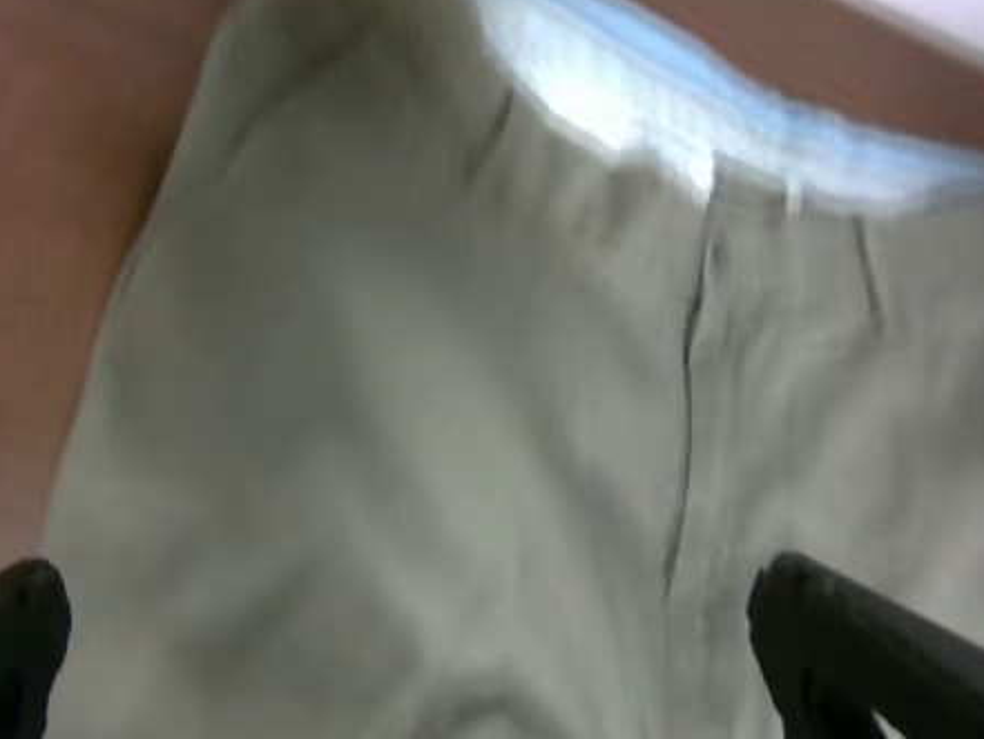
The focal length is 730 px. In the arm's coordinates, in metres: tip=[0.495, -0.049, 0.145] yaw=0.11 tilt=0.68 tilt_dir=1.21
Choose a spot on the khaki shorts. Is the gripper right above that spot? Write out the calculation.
Khaki shorts: at (498, 389)
Spot straight below the gripper: (246, 502)
Error right in the picture ≈ 0.091 m
Error up in the picture ≈ 0.040 m
Picture right, in the arm's axes = (cos(yaw), sin(yaw)) = (cos(0.11), sin(0.11)) = (0.994, 0.110)
Picture up, in the arm's axes = (-sin(yaw), cos(yaw)) = (-0.110, 0.994)
Move = error right × picture right + error up × picture up = 0.091 × (0.994, 0.110) + 0.040 × (-0.110, 0.994) = (0.086, 0.050) m
Target = tip + move = (0.495, -0.049) + (0.086, 0.050) = (0.581, 0.001) m
Length of the move = √(0.086² + 0.050²) = 0.099 m
Lined up (within 0.02 m)? 0.099 ≥ 0.02, so no
